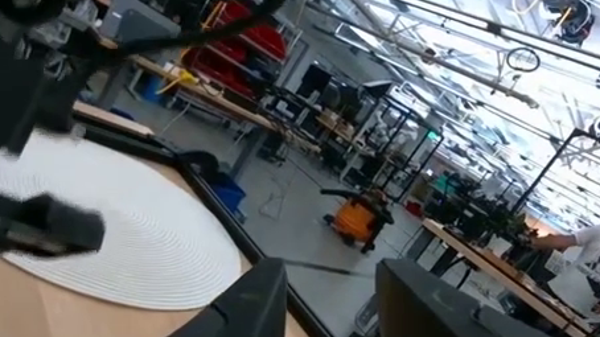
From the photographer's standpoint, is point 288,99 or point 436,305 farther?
point 288,99

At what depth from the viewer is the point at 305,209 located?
4.40 metres

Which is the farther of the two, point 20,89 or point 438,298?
point 20,89

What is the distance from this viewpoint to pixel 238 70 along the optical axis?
4.73 meters

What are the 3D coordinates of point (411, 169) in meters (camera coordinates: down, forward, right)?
(0.021, 5.253, 1.354)

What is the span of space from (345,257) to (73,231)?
12.156 feet

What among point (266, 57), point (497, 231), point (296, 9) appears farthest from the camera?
point (296, 9)

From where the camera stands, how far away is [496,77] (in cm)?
502.8

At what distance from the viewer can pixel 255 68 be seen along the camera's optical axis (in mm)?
4905

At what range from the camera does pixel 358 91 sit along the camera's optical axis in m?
5.41

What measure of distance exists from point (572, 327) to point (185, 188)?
7.014 feet

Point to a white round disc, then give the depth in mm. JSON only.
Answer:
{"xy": [130, 231], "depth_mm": 492}

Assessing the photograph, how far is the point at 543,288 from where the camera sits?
2.46 meters

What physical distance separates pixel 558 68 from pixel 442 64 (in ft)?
4.34

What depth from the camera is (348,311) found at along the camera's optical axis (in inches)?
110.51

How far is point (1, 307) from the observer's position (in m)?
0.30

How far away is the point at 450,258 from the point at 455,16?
3126 mm

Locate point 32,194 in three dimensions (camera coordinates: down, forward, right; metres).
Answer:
(0.028, 0.445, -0.285)
